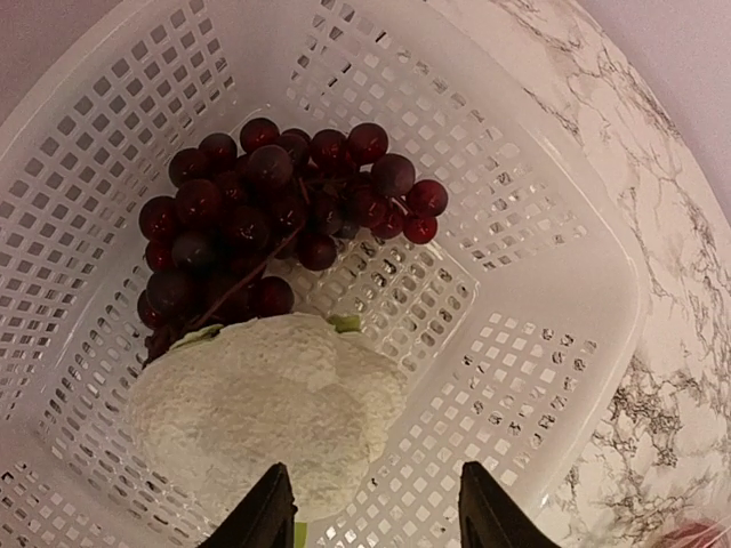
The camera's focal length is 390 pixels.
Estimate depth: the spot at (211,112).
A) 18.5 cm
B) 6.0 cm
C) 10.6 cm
A
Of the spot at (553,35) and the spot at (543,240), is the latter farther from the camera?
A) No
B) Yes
A
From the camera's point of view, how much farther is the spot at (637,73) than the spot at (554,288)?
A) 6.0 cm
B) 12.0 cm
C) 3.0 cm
B
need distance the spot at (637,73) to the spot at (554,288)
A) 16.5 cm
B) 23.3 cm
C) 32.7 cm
C
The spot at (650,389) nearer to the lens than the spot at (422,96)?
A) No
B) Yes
A
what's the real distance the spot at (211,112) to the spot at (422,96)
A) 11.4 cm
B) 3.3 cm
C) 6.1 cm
A
